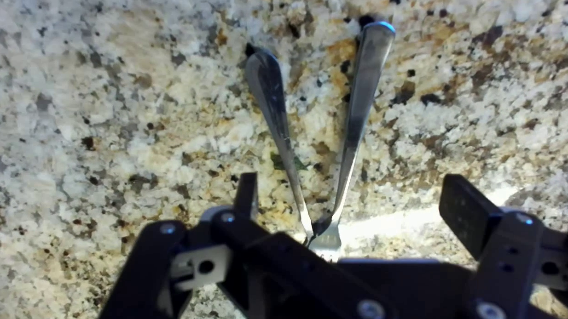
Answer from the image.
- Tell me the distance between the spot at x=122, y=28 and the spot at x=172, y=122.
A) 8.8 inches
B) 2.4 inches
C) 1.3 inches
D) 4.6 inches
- B)
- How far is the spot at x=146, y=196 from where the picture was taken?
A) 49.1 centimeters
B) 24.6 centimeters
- B)
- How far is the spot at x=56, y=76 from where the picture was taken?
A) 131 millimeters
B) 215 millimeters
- B)
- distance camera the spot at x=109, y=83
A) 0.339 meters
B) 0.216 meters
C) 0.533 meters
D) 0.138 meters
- B)
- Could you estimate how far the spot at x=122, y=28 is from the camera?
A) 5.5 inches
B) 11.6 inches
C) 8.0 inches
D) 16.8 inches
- C)
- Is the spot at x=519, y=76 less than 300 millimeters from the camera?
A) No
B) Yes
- B)
